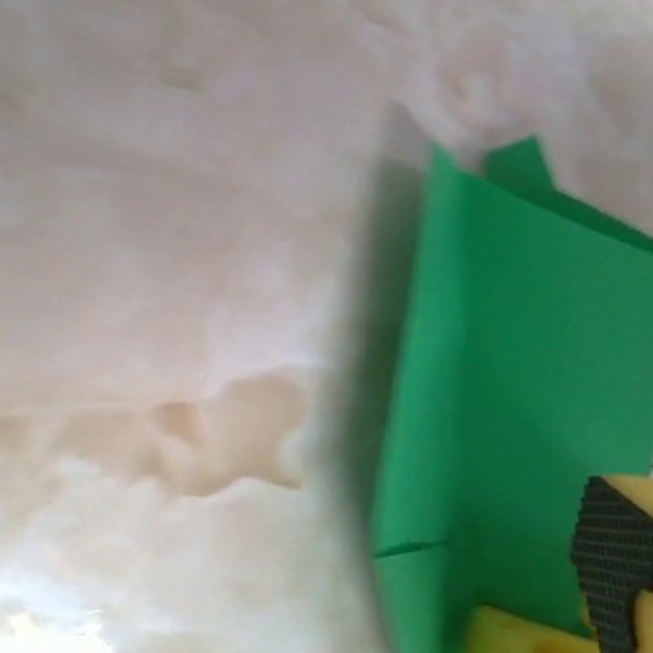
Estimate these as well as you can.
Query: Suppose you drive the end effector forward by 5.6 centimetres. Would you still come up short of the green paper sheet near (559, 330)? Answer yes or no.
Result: Yes
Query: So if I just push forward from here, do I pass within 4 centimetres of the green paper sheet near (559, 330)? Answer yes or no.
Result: No
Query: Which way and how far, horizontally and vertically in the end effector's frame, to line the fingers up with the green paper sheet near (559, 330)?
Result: Right 7.9 centimetres, down 3.6 centimetres
